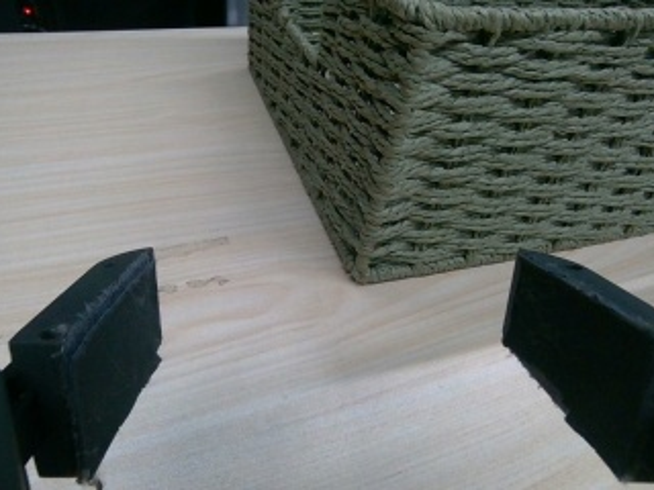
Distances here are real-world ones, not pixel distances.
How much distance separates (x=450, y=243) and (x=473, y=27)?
0.104 m

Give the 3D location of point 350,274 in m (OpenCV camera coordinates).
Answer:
(0.012, 0.015, 0.228)

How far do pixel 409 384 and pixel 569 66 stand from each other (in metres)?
0.142

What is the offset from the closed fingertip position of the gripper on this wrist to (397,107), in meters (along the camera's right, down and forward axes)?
(0.025, -0.059, 0.053)

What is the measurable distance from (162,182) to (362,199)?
131 millimetres

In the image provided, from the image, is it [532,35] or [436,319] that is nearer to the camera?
[532,35]

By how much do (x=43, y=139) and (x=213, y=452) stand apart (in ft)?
0.773

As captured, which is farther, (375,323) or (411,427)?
(375,323)

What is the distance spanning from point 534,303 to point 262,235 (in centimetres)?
16.6

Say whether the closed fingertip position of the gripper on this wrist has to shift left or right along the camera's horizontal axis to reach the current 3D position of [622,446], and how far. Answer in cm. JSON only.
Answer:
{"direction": "right", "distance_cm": 4.9}

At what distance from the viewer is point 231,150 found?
0.294 metres

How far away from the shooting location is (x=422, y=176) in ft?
0.621

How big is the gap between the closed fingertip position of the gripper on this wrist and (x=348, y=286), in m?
0.111

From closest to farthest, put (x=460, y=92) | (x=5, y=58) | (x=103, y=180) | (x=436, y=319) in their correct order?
(x=460, y=92) → (x=436, y=319) → (x=103, y=180) → (x=5, y=58)

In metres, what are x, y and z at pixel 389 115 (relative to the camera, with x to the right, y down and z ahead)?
(0.024, -0.050, 0.173)

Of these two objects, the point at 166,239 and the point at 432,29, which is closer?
the point at 432,29

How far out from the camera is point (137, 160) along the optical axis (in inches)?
10.74

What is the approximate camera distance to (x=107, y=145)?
0.280 meters

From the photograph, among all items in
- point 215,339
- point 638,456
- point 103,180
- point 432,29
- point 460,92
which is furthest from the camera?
point 103,180

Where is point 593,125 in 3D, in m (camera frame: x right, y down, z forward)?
(0.118, -0.053, 0.205)

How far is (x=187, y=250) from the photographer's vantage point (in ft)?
0.741

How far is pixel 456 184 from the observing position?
20.0 centimetres

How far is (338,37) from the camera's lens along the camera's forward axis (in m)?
0.203

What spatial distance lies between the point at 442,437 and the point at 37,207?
0.765ft

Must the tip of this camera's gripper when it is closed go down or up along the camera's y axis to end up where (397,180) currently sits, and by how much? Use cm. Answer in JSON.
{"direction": "up", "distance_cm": 3.4}

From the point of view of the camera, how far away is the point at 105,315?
0.071 meters

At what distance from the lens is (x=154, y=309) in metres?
0.091
